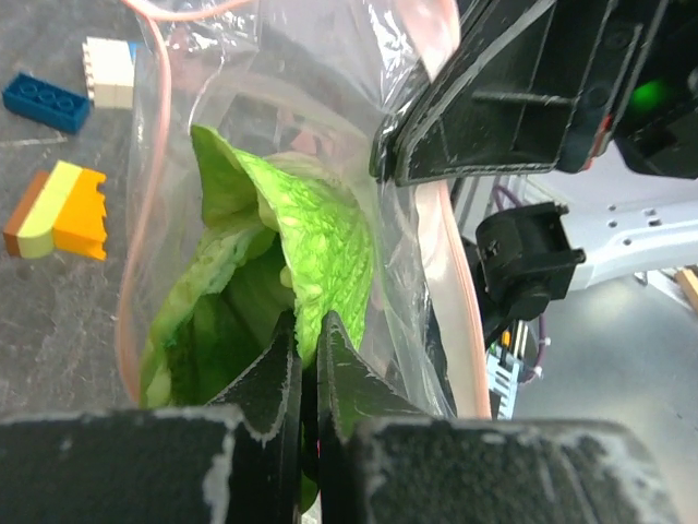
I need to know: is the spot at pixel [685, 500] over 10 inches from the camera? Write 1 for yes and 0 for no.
1
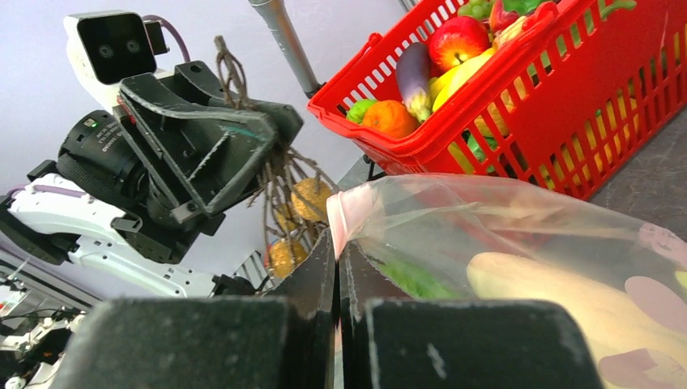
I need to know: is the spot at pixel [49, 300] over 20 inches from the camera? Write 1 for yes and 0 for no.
1
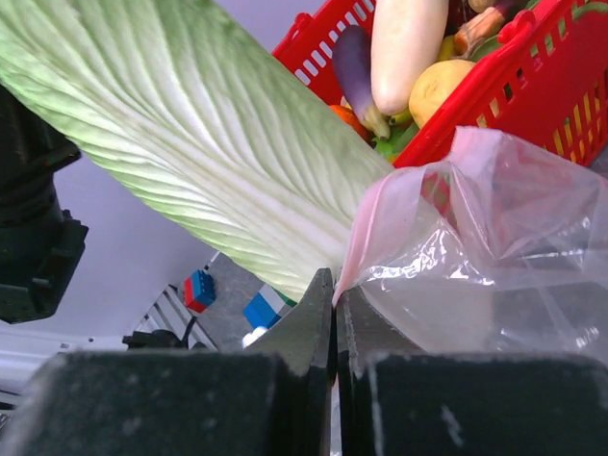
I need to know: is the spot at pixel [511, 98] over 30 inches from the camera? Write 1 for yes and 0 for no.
0
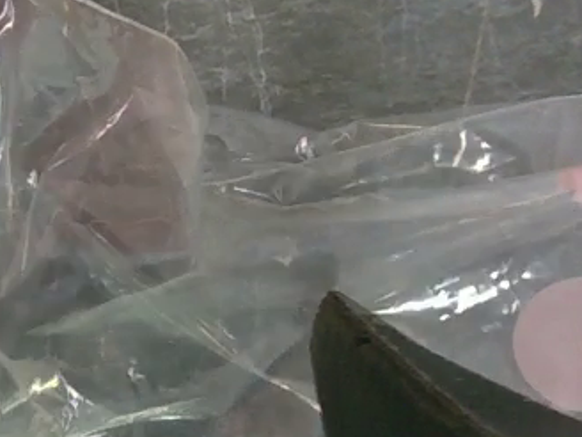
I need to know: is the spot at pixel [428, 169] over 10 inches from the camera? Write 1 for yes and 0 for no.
0
